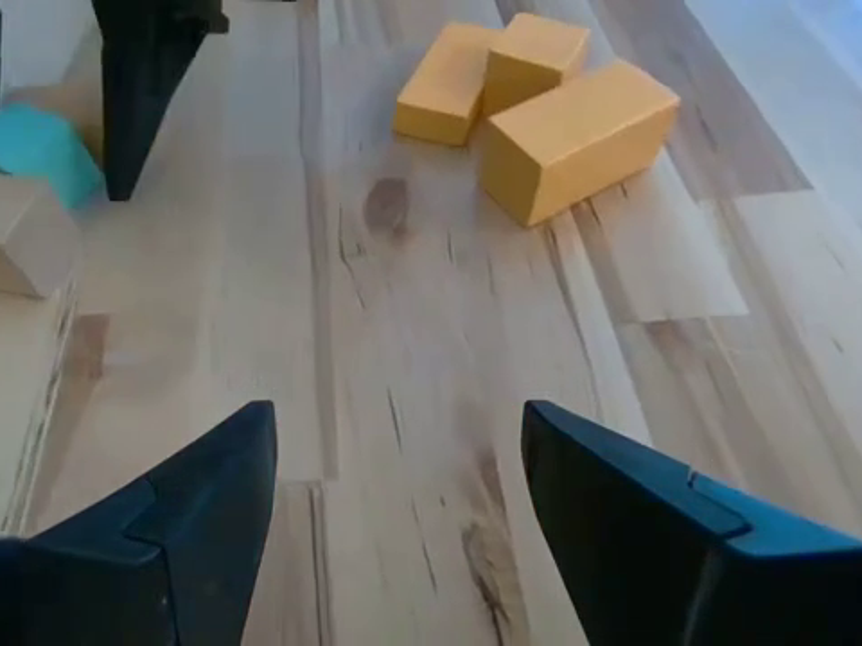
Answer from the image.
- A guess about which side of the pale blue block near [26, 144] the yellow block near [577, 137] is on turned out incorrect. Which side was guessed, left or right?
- Left.
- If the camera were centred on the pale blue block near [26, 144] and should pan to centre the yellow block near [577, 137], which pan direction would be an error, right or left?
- Left.
